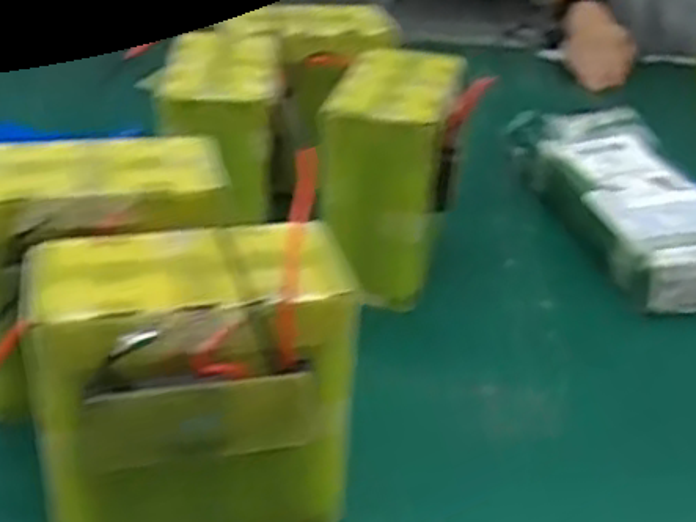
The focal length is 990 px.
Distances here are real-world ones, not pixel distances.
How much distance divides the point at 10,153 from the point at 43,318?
16.0cm

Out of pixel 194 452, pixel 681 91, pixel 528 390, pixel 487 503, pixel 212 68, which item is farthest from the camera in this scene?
pixel 681 91

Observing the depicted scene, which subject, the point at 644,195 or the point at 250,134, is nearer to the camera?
the point at 250,134

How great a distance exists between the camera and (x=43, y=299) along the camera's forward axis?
429 mm

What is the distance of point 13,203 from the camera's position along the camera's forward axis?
511 mm

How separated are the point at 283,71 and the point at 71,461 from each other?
377 mm

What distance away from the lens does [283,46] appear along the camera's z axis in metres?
0.744

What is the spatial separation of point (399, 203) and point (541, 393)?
15.5 cm

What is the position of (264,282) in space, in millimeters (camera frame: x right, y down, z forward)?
(-37, 9, 436)

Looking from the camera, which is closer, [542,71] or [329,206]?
[329,206]

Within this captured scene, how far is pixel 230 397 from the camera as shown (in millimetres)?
442

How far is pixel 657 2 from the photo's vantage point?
118.5cm

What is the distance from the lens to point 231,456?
461 mm

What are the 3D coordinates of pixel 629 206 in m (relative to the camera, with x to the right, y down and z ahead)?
(0.214, -0.041, 0.751)

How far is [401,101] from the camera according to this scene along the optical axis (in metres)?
0.658

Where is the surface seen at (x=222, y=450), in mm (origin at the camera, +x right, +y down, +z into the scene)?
(-58, 88, 458)

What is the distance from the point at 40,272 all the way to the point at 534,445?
28.9 centimetres

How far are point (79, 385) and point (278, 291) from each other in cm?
9.6

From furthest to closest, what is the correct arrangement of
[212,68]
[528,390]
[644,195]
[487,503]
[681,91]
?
[681,91] > [644,195] > [212,68] > [528,390] > [487,503]

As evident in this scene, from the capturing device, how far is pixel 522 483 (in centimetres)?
54.3

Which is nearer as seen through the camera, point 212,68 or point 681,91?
point 212,68

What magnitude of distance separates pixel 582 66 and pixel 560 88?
1.54 inches

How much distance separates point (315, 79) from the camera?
2.482ft
